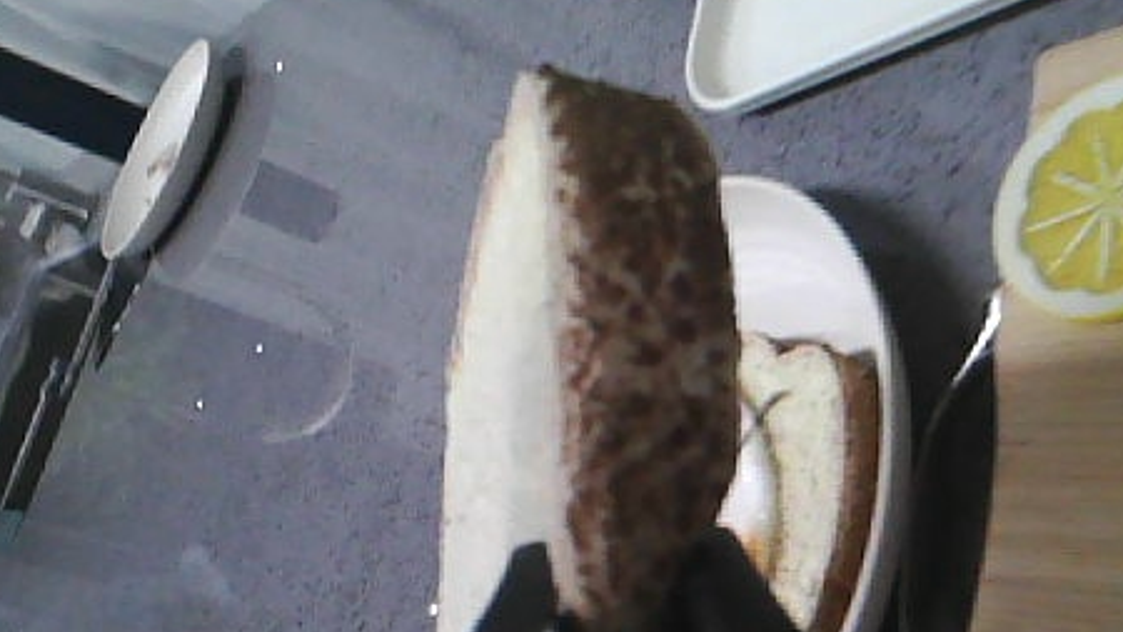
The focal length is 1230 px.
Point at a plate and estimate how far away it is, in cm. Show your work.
Pixel: (180, 103)
Opposite edges: (120, 255), (213, 54)
Span in the image = sqrt((213 - 120)**2 + (255 - 54)**2) = 221 px
Actual span ~ 19.5 cm
Distance = focal length * actual span / span in the image = 1230 * 19.5 / 221 = 108.5 cm
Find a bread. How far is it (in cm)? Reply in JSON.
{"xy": [590, 410], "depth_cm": 10.2}
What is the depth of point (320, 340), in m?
0.680
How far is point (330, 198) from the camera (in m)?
0.765
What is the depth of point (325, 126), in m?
0.829
